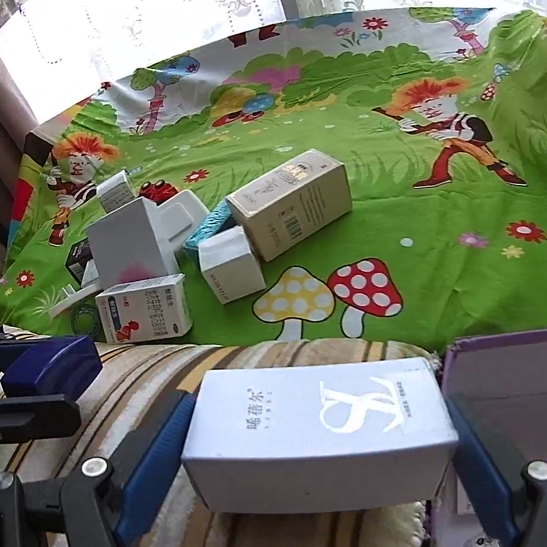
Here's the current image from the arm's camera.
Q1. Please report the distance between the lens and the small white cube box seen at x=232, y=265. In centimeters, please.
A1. The depth is 26.4 cm.

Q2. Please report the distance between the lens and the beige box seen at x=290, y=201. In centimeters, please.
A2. The depth is 28.6 cm.

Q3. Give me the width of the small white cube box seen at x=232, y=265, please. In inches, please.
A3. Around 1.7 in across.

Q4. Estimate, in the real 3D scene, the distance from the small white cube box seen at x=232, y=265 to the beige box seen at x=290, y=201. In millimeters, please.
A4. roughly 71 mm

